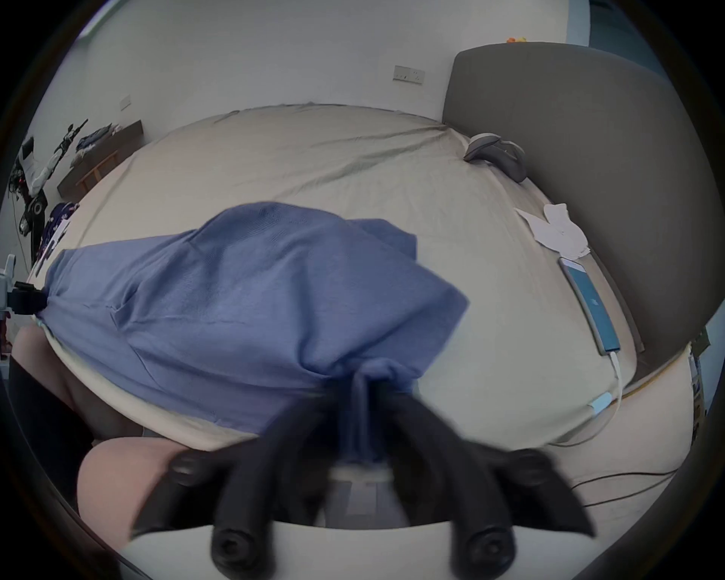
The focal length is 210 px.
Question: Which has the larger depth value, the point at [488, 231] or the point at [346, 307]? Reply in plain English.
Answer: Given the point at [488, 231] and the point at [346, 307], the farther one from the lens is the point at [488, 231].

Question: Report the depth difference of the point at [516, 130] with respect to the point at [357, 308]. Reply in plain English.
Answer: The depth offset of the point at [516, 130] relative to the point at [357, 308] is 291mm.

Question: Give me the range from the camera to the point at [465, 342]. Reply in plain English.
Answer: The range from the camera to the point at [465, 342] is 147mm.

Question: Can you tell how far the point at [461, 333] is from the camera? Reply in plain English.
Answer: The camera sees the point at [461, 333] at a depth of 152mm.

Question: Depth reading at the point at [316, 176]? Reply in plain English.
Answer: The estimated depth of the point at [316, 176] from the camera is 276mm.

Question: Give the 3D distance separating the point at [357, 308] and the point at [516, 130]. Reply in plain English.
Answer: The segment joining the point at [357, 308] and the point at [516, 130] has a length of 761mm.

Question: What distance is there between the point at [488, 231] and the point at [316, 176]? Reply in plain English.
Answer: The distance from the point at [488, 231] to the point at [316, 176] is 246mm.

